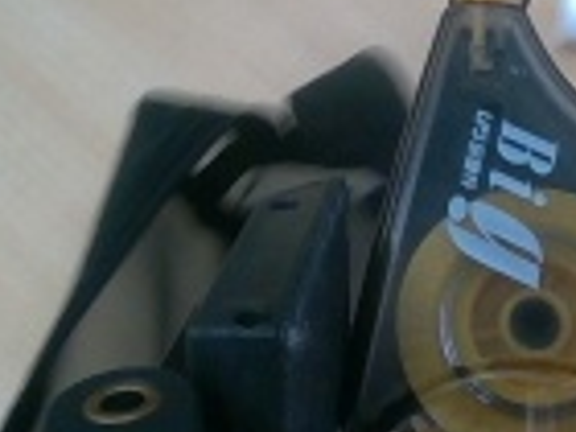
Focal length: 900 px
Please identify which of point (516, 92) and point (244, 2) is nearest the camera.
When point (516, 92) and point (244, 2) are compared by distance to the camera, the closer is point (516, 92).
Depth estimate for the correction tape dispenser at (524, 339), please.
From where the picture was taken, the correction tape dispenser at (524, 339) is about 90 millimeters away.
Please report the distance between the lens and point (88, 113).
From where the picture was taken, point (88, 113) is about 301 millimeters away.
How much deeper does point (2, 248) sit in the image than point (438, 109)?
The depth of point (2, 248) minus the depth of point (438, 109) comes out to 182 millimeters.
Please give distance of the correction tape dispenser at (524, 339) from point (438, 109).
The direct distance between the correction tape dispenser at (524, 339) and point (438, 109) works out to 27 millimeters.
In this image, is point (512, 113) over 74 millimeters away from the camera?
Yes.
